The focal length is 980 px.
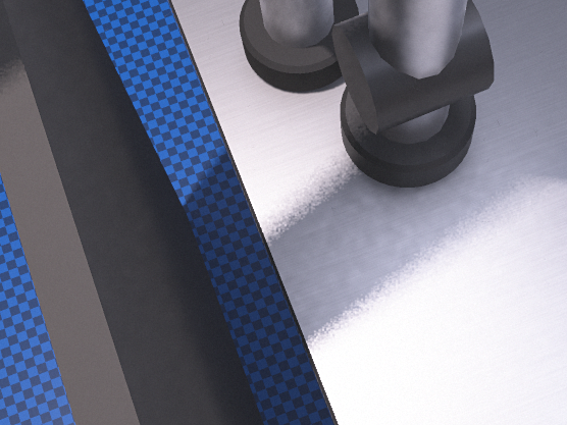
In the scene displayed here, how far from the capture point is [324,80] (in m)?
0.746

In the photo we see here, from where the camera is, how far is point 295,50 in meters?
0.733

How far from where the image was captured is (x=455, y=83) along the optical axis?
0.618 meters

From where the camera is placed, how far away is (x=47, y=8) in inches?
21.87

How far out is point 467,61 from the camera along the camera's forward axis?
612mm

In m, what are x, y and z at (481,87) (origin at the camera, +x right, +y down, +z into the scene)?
(0.128, -0.081, 0.634)

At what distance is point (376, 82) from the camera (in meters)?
0.604

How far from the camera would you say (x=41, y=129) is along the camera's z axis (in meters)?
0.371

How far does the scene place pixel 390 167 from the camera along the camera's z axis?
0.694m

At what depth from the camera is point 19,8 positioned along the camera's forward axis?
43.6cm
